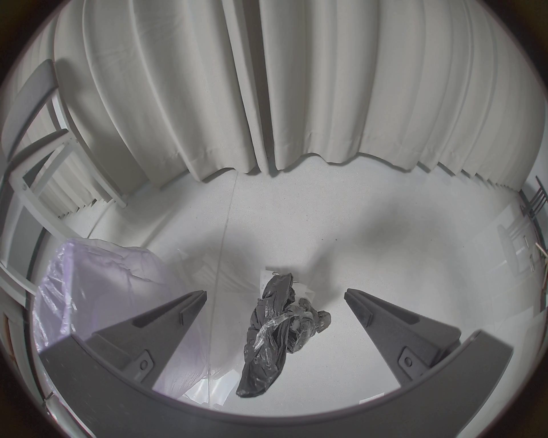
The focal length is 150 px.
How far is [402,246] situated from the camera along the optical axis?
0.263m

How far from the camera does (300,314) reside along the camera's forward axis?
5.69 inches

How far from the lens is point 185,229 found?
0.372 meters

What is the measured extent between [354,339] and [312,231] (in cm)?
22.9

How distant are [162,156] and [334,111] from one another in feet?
1.904

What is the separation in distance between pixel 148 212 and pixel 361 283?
664mm

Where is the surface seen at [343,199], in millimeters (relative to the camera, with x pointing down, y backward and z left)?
(-54, -371, -188)

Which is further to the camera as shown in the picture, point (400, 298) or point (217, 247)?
point (217, 247)

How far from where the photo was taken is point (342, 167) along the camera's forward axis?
0.453m

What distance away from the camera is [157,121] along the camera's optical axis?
0.351m

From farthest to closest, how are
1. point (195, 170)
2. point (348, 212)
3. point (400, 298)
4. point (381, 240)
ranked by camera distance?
point (195, 170) > point (348, 212) > point (381, 240) > point (400, 298)

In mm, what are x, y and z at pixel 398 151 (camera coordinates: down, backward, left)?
(-215, -351, -394)

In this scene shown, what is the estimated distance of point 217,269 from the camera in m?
0.298

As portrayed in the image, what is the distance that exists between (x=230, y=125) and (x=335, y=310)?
1.575 feet

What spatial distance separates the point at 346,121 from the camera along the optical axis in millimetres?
324

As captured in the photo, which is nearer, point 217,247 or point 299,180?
point 217,247

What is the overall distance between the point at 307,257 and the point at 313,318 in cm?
13.5

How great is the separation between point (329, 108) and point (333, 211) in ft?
0.897

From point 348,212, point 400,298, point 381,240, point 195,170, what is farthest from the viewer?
point 195,170

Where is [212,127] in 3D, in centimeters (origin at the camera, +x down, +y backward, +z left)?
(-26.3, -36.0, 17.2)

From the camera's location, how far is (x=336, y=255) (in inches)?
11.06

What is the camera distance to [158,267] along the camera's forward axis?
306 mm

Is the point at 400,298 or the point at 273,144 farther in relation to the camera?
the point at 273,144
